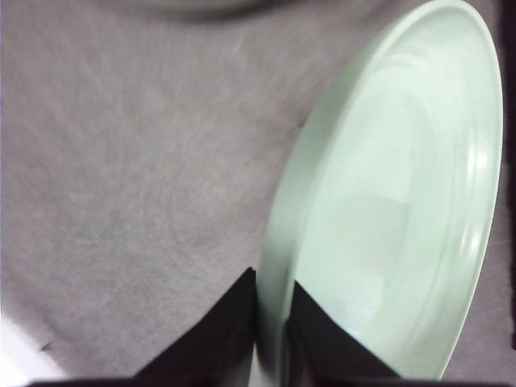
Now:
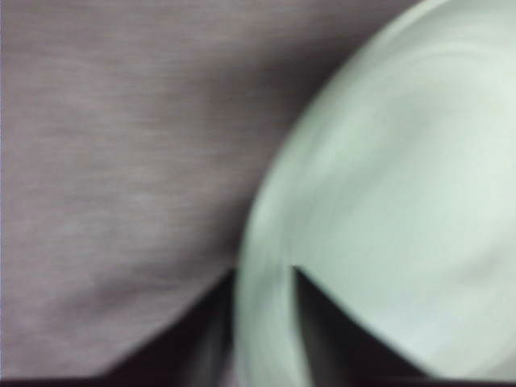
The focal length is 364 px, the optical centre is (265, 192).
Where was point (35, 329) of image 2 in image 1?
[17, 273]
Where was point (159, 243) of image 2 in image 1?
[80, 221]
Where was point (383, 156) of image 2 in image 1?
[204, 163]
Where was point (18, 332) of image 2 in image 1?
[8, 275]
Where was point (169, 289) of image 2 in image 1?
[89, 247]
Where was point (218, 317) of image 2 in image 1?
on the gripper
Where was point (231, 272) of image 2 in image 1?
on the gripper
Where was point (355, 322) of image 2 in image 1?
on the gripper
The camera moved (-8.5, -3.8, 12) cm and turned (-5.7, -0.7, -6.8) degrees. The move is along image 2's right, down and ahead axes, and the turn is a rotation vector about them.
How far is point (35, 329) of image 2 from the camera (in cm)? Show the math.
In image 1: (17, 273)
Lens distortion: small
Without the rotation = (17, 273) rotated by (5.7, 0.7, 6.8) degrees = (21, 206)
Disparity in y = 206 - 329 = -123 px
Pixels from centre = 206 - 192 = 14 px
Depth = (focal length * move down - pixels from centre * move ahead) / disparity = (364 * (-3.8) - 14 * 12) / (-123) = (-1383.2 - 168) / (-123) = -1551.2 / (-123) = 12.6 cm
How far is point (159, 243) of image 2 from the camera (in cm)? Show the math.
In image 1: (80, 221)
Lens distortion: small
Without the rotation = (80, 221) rotated by (5.7, 0.7, 6.8) degrees = (86, 163)
Disparity in y = 163 - 243 = -80 px
Pixels from centre = 163 - 192 = -29 px
Depth = (focal length * move down - pixels from centre * move ahead) / disparity = (364 * (-3.8) - (-29) * 12) / (-80) = (-1383.2 - (-348)) / (-80) = -1035.2 / (-80) = 12.9 cm
